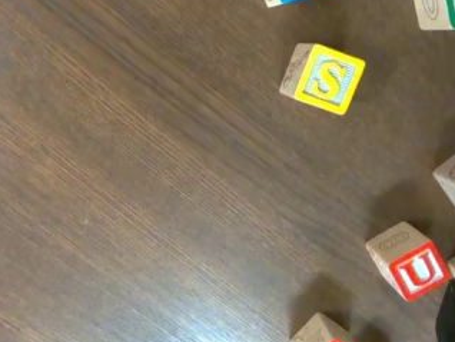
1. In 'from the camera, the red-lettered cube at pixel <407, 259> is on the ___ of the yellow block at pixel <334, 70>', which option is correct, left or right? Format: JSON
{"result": "right"}
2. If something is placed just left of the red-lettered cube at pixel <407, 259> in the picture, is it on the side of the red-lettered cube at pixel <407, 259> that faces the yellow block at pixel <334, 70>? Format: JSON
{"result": "yes"}
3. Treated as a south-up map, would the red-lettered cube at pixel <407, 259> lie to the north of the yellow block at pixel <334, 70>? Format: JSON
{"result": "yes"}
